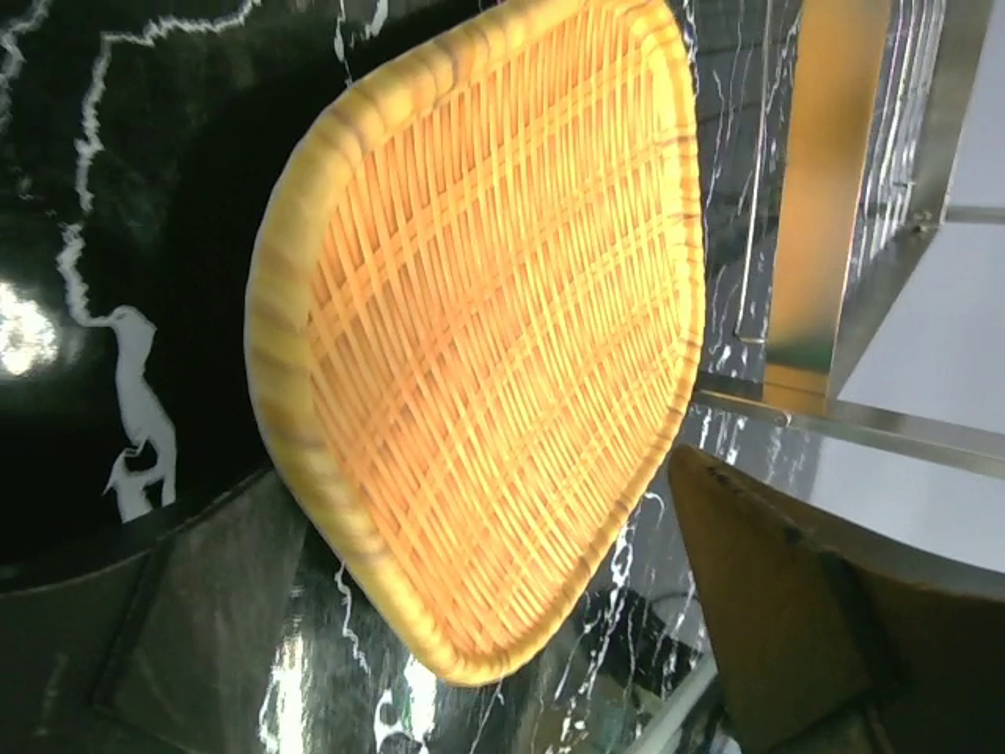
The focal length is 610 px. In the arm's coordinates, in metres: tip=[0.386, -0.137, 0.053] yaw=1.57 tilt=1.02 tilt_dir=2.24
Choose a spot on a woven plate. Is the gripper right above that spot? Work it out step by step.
Woven plate: pixel (476, 286)
Where the gripper would land: (415, 433)
Gap right in the image ≈ 0.028 m
Gap up in the image ≈ 0.036 m
Image right, in the arm's axes = (cos(yaw), sin(yaw)) = (cos(1.57), sin(1.57)) = (0.001, 1.000)
Image up, in the arm's axes = (-sin(yaw), cos(yaw)) = (-1.000, 0.001)
Move = gap right × image right + gap up × image up = 0.028 × (0.001, 1.000) + 0.036 × (-1.000, 0.001) = (-0.036, 0.028) m
Target = tip + move = (0.386, -0.137) + (-0.036, 0.028) = (0.350, -0.109) m
Distance to move = √((-0.036)² + 0.028²) = 0.046 m
Lined up (within 0.02 m)? 0.046 ≥ 0.02, so no
